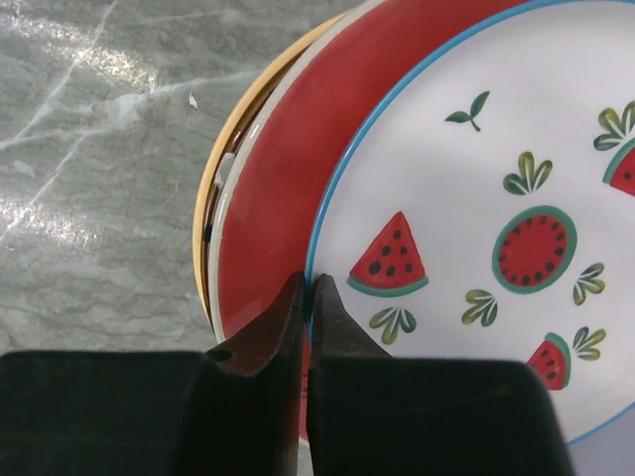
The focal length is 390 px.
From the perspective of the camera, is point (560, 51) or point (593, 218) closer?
point (560, 51)

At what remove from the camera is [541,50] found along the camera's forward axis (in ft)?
0.450

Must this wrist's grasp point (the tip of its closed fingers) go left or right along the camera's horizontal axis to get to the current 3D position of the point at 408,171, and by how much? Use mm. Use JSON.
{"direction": "right", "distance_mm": 36}

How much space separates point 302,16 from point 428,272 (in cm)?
13.7

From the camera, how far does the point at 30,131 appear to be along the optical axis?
0.178 meters

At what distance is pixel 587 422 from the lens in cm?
19.7

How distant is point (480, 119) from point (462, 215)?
0.123 ft

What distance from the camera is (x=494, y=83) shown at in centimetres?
14.0

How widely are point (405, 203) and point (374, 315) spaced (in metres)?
0.049

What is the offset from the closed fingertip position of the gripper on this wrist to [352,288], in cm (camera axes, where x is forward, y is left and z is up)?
(0.6, -1.6, -0.2)

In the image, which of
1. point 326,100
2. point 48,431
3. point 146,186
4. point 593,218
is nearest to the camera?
point 48,431

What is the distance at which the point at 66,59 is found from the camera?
0.174m

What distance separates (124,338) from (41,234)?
0.068m

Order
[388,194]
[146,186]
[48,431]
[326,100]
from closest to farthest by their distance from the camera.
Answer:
1. [48,431]
2. [326,100]
3. [388,194]
4. [146,186]

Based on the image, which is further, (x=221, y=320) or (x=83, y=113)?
(x=83, y=113)

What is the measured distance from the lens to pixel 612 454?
191mm

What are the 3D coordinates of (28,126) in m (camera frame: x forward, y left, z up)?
(0.177, 0.136, 0.050)

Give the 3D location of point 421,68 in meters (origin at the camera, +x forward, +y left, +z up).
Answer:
(0.129, -0.032, 0.056)

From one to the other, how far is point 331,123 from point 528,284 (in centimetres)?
11.6

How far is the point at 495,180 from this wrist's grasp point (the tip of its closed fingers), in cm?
8.4

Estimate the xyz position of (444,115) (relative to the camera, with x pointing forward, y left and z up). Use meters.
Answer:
(0.141, -0.043, 0.044)

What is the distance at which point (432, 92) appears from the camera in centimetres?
13.6

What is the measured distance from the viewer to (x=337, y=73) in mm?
121

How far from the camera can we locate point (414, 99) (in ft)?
0.443

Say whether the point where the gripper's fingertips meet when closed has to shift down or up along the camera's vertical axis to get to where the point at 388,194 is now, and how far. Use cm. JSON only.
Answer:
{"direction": "up", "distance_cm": 3.4}

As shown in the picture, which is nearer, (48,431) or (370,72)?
(48,431)

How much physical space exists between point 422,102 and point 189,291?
153mm
